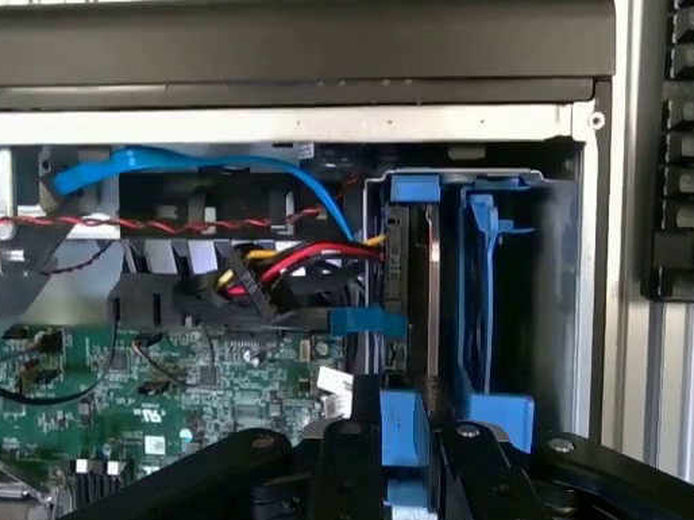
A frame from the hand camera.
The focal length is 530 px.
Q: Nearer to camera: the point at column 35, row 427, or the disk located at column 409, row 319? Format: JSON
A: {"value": "disk located at column 409, row 319"}
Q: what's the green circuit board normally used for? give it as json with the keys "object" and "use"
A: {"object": "green circuit board", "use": "connecting and running a computer's parts"}
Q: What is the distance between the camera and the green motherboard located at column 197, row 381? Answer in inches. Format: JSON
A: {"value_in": 13.4}
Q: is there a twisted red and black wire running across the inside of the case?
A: yes, there is
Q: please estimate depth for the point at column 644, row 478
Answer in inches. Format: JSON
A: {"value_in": 3.6}
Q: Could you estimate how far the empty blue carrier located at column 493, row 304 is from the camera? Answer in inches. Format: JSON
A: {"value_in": 8.7}
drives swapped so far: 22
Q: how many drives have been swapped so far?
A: 22 drives have been swapped so far.
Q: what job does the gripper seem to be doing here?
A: removing or fitting a computer drive
